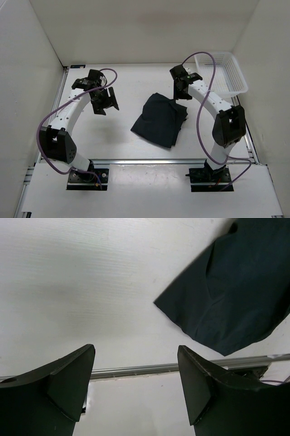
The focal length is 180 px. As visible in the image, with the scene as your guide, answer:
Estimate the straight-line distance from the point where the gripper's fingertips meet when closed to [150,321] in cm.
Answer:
19.7

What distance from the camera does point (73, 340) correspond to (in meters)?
0.31

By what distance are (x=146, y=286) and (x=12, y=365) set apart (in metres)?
0.27

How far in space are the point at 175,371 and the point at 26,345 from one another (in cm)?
32.3

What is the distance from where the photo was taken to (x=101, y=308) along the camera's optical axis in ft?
0.96

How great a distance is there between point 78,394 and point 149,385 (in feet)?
1.20

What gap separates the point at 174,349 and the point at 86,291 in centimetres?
23.9

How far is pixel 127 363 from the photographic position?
15.46 inches

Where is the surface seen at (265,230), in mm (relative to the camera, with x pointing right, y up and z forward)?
(194, 152, 274)

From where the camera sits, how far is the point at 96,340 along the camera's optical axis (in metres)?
0.33

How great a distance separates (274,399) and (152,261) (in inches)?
10.18

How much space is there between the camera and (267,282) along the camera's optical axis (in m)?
0.34

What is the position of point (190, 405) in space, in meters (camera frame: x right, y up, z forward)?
(0.031, -0.048, 0.110)

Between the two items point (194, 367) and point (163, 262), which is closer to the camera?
point (194, 367)

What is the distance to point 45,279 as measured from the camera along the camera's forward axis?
24.2 cm

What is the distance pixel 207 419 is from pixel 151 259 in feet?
0.79

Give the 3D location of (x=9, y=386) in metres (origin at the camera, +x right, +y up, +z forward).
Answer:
(-0.045, -0.020, 0.060)

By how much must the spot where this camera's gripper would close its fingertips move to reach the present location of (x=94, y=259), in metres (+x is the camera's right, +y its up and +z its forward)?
(-0.060, 0.112, 0.097)

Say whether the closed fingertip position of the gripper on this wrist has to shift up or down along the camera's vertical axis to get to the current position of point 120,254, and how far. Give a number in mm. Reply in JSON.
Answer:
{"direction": "up", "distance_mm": 123}

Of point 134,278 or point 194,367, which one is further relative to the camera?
point 134,278

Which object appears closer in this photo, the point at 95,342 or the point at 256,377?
the point at 95,342

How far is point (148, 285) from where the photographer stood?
0.967 feet

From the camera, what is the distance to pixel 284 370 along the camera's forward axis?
68.1 cm

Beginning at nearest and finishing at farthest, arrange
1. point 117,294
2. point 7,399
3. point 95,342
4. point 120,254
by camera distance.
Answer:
1. point 7,399
2. point 120,254
3. point 117,294
4. point 95,342

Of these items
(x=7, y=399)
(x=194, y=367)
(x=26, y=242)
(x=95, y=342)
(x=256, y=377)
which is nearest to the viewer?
(x=7, y=399)

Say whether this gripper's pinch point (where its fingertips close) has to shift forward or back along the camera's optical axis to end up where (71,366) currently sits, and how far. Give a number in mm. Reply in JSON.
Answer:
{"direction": "back", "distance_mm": 44}

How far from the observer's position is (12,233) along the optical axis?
7.99 inches
